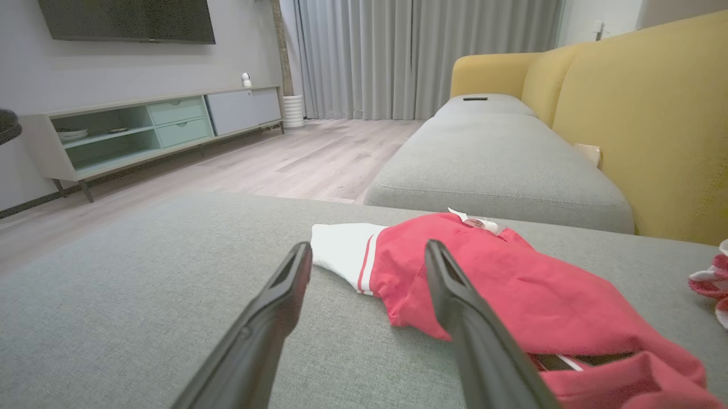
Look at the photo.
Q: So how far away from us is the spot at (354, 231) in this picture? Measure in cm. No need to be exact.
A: The spot at (354, 231) sits about 31 cm away.
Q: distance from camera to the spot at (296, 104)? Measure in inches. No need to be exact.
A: 129 in from the camera.
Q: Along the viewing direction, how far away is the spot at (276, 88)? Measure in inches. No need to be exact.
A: Maybe 114 in.
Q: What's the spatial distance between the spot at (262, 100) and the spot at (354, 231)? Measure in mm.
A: Looks like 2880 mm.
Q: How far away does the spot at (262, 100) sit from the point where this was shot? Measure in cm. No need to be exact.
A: Maybe 272 cm.
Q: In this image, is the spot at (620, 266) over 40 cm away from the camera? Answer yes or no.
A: no
